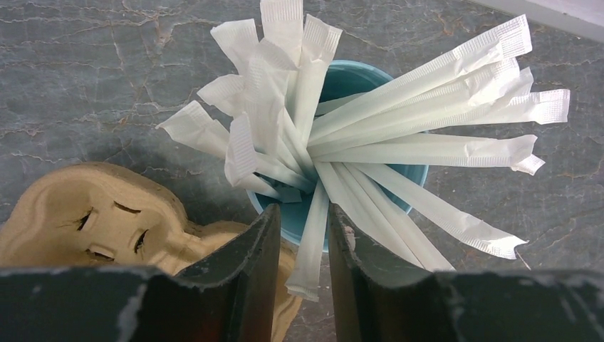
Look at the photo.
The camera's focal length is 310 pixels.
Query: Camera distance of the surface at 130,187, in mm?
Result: Around 213 mm.
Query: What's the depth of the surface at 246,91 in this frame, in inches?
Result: The camera is 3.9 in from the surface at 246,91.
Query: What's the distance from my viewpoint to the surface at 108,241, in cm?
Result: Looks like 25.1 cm.
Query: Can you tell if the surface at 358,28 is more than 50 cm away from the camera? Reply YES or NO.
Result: NO
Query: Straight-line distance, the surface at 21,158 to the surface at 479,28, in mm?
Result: 477 mm
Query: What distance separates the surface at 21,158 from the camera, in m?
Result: Close to 0.254 m.
